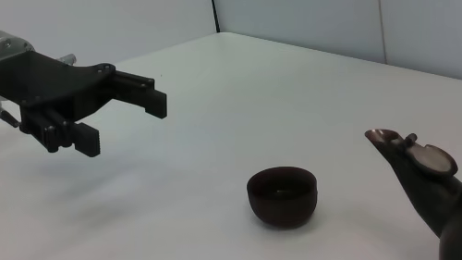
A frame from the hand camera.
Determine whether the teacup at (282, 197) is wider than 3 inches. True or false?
false
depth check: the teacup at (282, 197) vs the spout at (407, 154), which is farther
teacup
